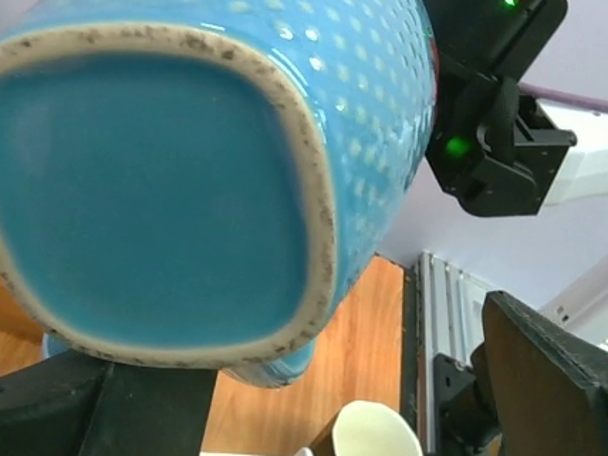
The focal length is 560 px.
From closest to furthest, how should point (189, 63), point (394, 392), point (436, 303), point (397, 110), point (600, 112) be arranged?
point (189, 63)
point (397, 110)
point (600, 112)
point (394, 392)
point (436, 303)

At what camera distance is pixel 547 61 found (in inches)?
26.66

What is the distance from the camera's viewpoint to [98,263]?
0.079 metres

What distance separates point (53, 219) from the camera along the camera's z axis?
7.6 centimetres

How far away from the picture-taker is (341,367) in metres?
0.631

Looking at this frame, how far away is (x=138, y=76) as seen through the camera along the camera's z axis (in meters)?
0.064

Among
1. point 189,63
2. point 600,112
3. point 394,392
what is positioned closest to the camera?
point 189,63

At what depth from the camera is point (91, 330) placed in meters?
0.085

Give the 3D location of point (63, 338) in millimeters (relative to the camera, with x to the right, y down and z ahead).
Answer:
(-36, 17, 87)

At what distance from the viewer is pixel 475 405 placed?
1.966 feet

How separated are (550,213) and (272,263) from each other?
0.844m

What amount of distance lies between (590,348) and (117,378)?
0.079m

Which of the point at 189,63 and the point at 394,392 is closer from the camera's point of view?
the point at 189,63

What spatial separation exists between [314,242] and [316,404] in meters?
0.540

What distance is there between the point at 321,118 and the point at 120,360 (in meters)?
0.050

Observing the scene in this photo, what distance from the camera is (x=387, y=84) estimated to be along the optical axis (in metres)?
0.083

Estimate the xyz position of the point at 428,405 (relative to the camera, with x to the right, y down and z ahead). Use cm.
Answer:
(14.7, 20.9, 64.2)

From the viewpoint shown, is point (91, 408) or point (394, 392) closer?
point (91, 408)

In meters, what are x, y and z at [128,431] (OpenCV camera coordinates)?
(-0.026, 0.030, 0.085)

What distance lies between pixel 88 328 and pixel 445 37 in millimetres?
230

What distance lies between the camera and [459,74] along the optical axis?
0.271 metres

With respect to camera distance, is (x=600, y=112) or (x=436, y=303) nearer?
(x=600, y=112)

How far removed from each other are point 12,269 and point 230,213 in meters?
0.033
